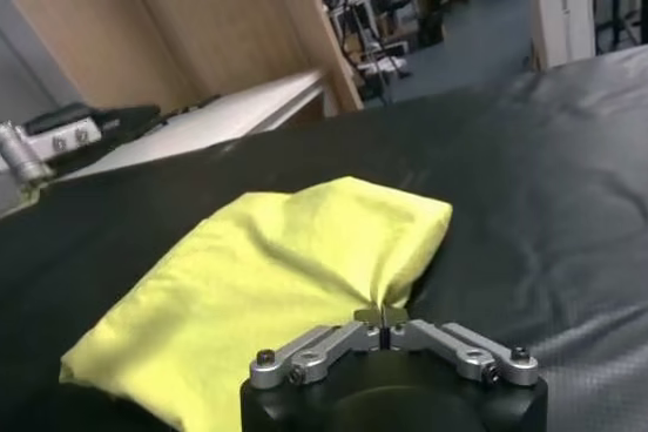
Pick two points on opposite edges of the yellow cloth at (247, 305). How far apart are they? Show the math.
Actual size ≈ 21.1 cm
Edges: (129, 397), (396, 190)
Size in the image = √((396 − 129)² + (397 − 190)²) = 338 px
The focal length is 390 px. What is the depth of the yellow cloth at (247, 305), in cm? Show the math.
Depth = focal length × actual size ÷ size in the image = 390 × 21.1 ÷ 338 = 24.3 cm
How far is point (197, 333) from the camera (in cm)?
23.9
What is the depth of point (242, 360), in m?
0.245
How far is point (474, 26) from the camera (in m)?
4.638
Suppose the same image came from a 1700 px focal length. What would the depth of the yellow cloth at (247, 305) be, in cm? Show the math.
Depth = focal length × actual size ÷ size in the image = 1700 × 21.1 ÷ 338 = 106.1 cm
